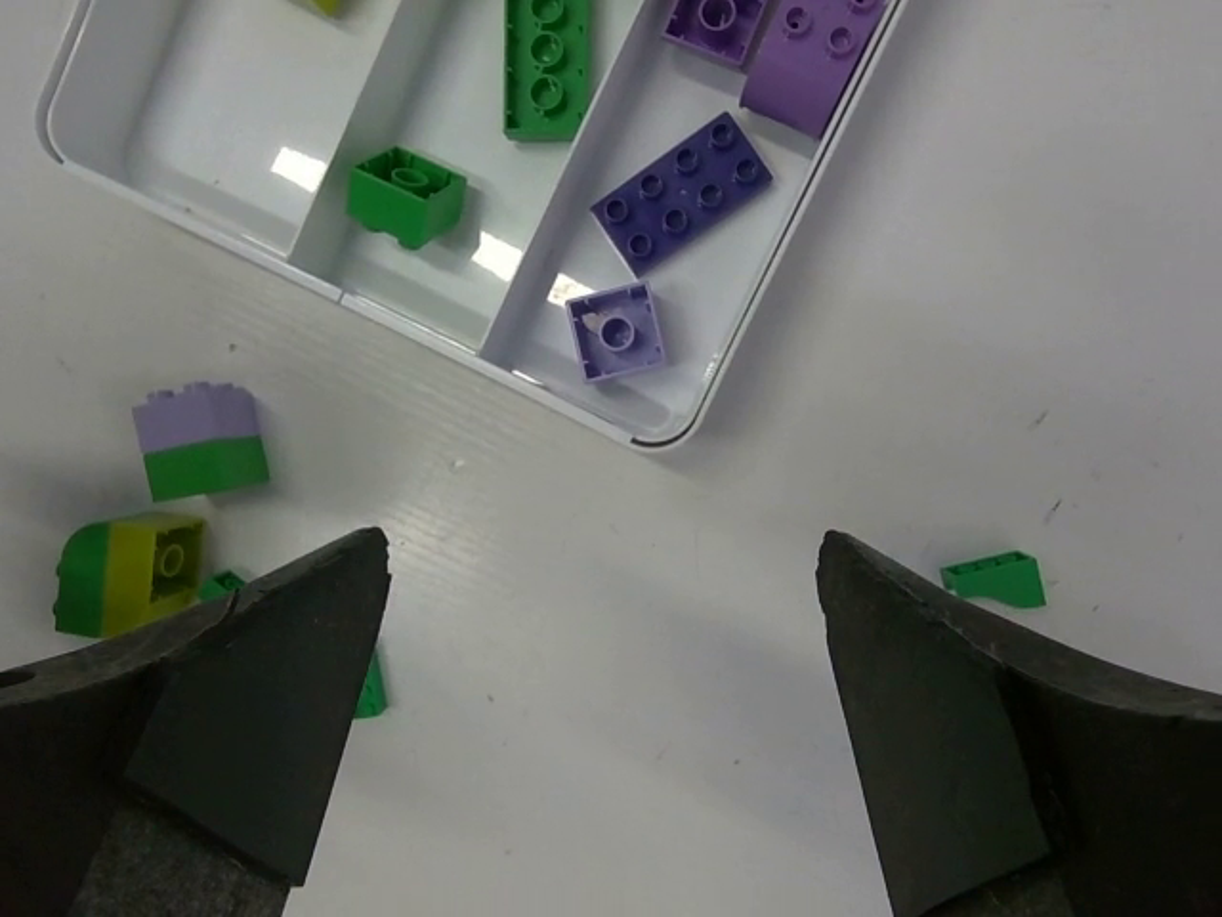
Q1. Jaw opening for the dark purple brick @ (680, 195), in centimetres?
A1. The dark purple brick @ (680, 195): about 3.2 centimetres.

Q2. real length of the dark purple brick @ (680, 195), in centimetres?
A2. Estimated 6.4 centimetres.

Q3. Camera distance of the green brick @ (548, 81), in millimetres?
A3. It's 286 millimetres away.

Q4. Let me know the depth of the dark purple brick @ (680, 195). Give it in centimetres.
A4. Roughly 28.5 centimetres from the viewpoint.

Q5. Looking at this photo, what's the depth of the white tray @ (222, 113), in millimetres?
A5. The camera is 306 millimetres from the white tray @ (222, 113).

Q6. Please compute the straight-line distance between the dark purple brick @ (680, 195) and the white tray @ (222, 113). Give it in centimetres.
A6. The distance is about 19.3 centimetres.

